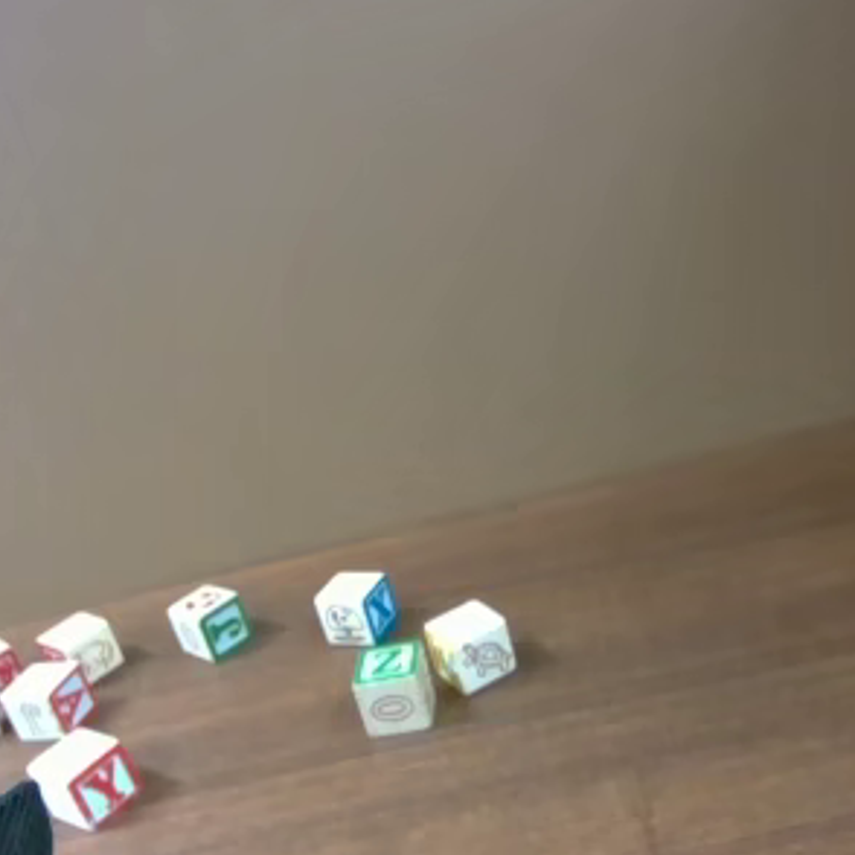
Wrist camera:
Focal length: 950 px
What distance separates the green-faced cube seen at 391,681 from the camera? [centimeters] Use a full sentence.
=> The range from the camera to the green-faced cube seen at 391,681 is 42.4 cm.
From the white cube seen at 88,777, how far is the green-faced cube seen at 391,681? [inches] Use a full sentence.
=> The estimated distance from the green-faced cube seen at 391,681 to the white cube seen at 88,777 is 5.5 in.
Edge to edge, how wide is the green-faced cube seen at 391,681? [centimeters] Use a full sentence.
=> The green-faced cube seen at 391,681 has a width of 3.6 cm.
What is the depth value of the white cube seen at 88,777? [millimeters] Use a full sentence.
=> The estimated depth of the white cube seen at 88,777 from the camera is 415 mm.
